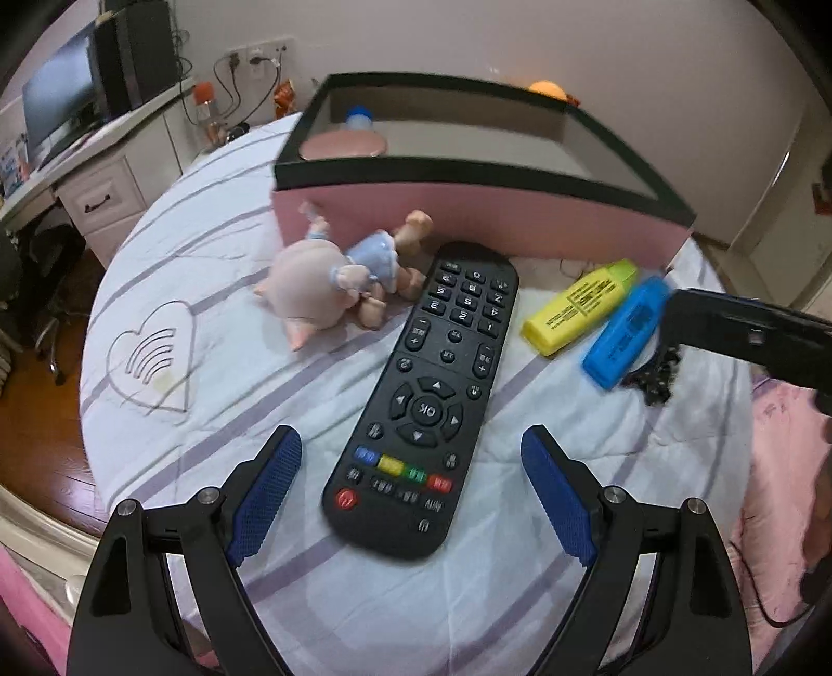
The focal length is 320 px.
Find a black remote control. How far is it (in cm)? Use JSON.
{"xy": [394, 486], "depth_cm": 9.9}
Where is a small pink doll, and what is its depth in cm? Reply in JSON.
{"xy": [313, 282], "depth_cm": 12.0}
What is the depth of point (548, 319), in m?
0.144
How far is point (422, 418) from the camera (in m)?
0.112
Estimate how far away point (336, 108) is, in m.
0.262
